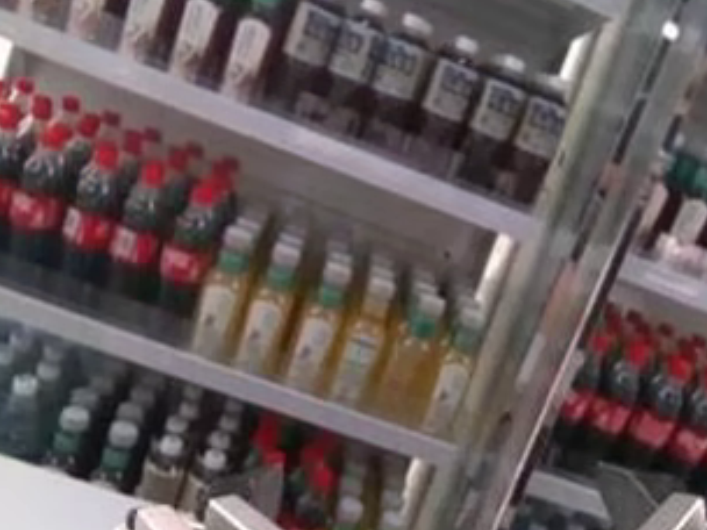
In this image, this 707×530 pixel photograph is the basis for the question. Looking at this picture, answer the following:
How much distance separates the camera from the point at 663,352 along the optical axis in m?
1.246

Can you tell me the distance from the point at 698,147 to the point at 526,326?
0.394 metres

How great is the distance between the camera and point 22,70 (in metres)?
1.386

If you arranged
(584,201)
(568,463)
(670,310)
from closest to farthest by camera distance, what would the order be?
(584,201), (568,463), (670,310)

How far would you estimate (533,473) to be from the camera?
3.460 ft

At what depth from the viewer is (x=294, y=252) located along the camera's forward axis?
111.3 centimetres

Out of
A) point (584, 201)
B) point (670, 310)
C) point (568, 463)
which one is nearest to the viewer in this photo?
point (584, 201)

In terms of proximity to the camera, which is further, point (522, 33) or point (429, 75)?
point (522, 33)

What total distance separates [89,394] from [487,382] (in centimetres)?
61.5

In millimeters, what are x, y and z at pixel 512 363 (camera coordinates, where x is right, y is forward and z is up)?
(225, 1063, -139)

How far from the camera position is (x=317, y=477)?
1.153 m

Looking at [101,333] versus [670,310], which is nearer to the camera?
[101,333]

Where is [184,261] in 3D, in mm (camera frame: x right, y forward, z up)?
(-236, 1101, 4)

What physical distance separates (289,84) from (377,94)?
125 mm

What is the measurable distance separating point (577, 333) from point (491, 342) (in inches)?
6.28

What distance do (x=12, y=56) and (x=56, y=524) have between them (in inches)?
42.44

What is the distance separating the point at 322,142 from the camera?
3.481ft

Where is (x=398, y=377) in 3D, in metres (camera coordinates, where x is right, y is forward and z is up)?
(0.070, 1.143, -0.169)

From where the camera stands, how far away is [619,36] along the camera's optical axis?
1.060m

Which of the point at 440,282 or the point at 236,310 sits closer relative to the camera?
the point at 236,310

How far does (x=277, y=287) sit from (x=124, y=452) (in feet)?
1.101

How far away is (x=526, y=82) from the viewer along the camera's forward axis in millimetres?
1115

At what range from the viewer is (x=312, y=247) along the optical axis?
3.902 feet
